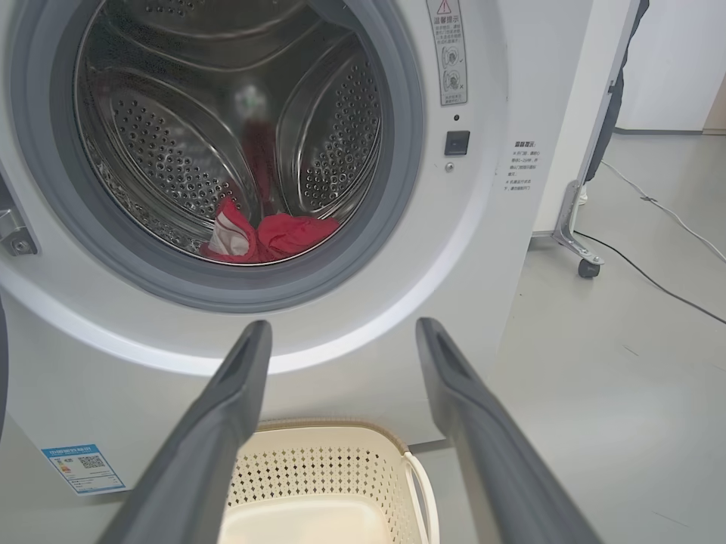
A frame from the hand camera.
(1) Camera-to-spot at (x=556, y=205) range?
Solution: 109.2 centimeters.
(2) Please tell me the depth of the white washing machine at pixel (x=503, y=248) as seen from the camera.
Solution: 35.1 centimeters.
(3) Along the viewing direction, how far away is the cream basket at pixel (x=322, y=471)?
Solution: 43.7 centimeters.
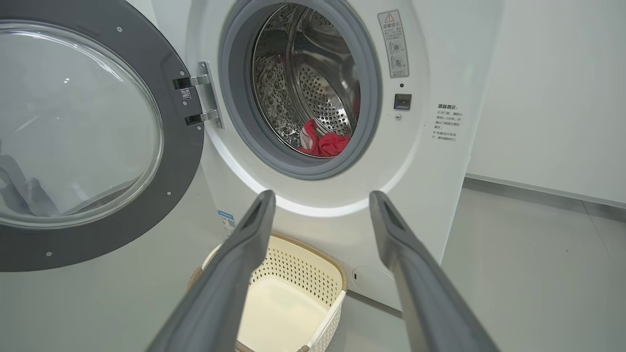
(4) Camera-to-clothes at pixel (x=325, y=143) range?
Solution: 50.9 centimeters.
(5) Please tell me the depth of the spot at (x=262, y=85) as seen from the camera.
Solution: 51.6 centimeters.
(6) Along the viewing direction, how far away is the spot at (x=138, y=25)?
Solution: 37.5 centimeters.
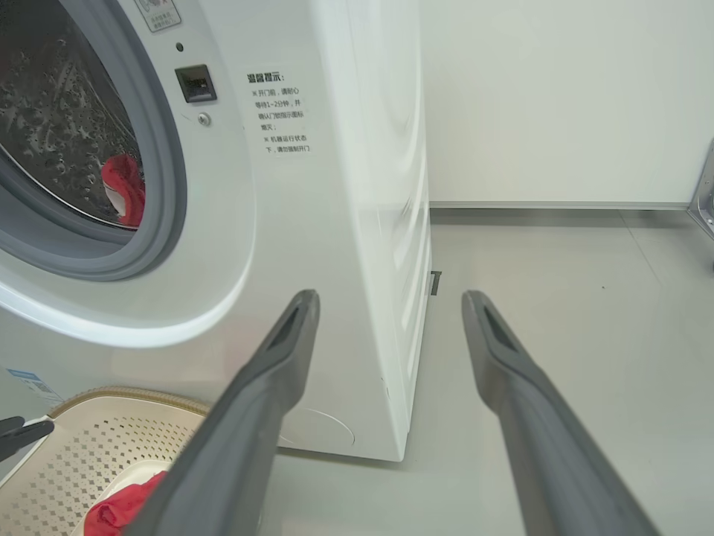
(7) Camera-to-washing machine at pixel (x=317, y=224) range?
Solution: 25.0 centimeters.
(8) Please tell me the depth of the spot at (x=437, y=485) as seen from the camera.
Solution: 41.2 centimeters.
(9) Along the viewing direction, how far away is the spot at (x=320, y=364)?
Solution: 33.7 centimeters.
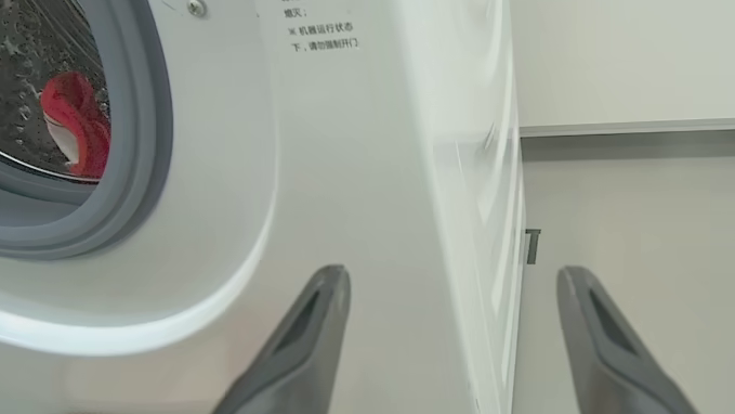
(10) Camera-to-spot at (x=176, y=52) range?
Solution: 26.3 centimeters.
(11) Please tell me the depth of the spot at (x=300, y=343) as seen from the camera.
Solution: 8.6 centimeters.
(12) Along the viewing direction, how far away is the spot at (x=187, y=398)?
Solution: 39.3 centimeters.
